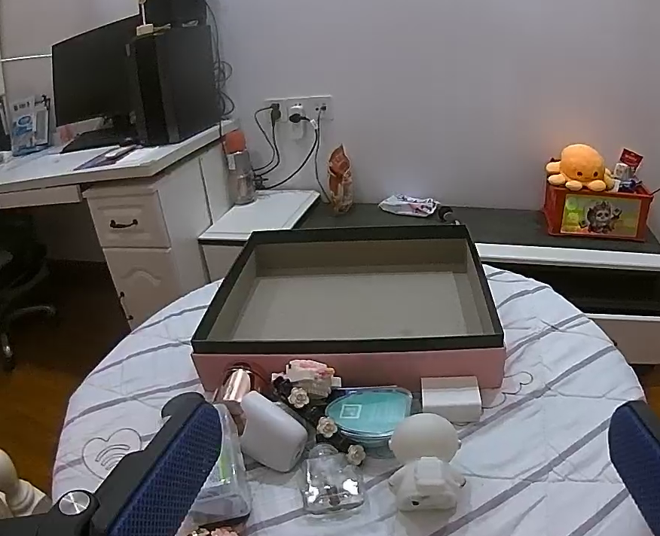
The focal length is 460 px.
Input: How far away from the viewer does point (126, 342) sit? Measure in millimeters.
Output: I'd say 520 mm.
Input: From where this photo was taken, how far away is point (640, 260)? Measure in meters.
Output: I'd estimate 1.134 m.
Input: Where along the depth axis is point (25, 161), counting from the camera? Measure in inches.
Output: Point (25, 161) sits about 67.5 in away.
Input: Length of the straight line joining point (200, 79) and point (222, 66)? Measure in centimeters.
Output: The distance is about 15.8 cm.
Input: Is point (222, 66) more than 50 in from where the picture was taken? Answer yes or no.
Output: Yes.
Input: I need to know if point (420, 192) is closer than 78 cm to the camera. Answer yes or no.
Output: No.
